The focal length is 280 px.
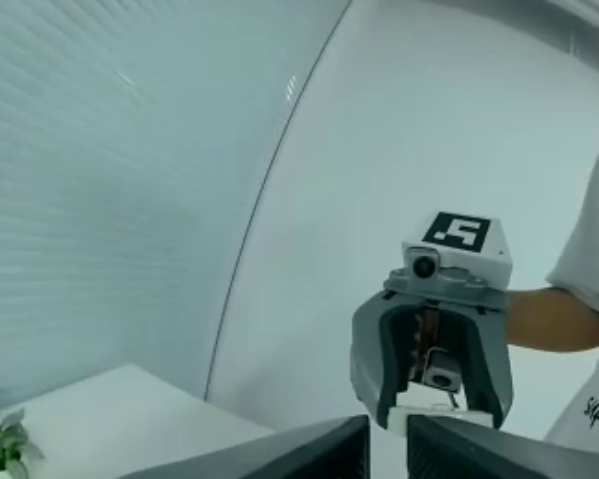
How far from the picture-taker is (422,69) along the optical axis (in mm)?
1052

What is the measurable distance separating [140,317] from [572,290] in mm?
866

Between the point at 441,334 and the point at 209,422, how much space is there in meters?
0.485

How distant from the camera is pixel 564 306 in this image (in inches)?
10.67

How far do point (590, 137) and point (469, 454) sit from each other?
1.612 m

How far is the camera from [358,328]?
0.176 meters

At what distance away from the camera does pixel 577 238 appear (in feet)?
0.910

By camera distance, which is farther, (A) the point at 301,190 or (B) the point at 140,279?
(A) the point at 301,190

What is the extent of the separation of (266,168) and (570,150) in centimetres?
130.5

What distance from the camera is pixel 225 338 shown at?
39.69 inches

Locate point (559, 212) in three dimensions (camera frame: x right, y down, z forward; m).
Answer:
(1.046, -0.159, 0.834)

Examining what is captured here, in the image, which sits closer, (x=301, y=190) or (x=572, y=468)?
(x=572, y=468)

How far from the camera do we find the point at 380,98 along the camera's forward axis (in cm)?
104.8

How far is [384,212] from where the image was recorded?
3.194 feet

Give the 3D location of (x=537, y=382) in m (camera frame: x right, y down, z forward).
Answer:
(0.865, 0.525, 0.693)

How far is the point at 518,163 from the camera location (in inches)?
35.66

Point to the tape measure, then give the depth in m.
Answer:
[439, 365], 0.187 m

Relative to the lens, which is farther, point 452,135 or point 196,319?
point 452,135
